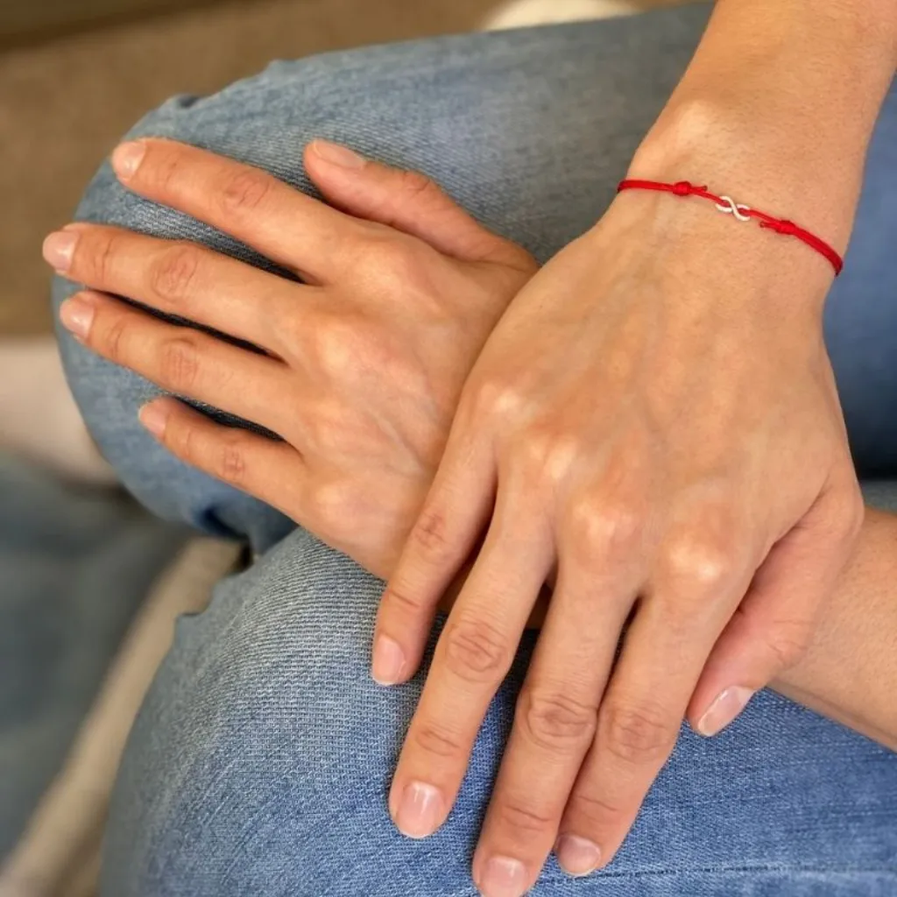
Prompt: How far is point (52,528) from where the picture was taken? Reply in plain English.
Response: I'd estimate 19.0 inches.

Prompt: depth of point (308,676)
Reply in plain English.
Response: The camera is 14.9 inches from point (308,676).

Prompt: Does point (629,479) fall at a range of less than 8 inches from the camera? (yes/no)
Response: no

